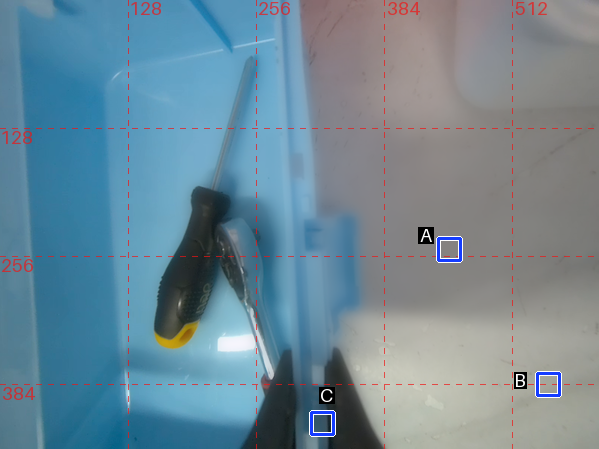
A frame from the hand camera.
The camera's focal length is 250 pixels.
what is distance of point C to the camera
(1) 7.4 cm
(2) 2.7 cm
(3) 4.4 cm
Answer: (1)
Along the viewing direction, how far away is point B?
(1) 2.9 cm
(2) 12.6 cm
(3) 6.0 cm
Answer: (2)
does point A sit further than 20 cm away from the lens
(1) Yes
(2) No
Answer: (2)
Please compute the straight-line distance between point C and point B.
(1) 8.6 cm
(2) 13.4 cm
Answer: (2)
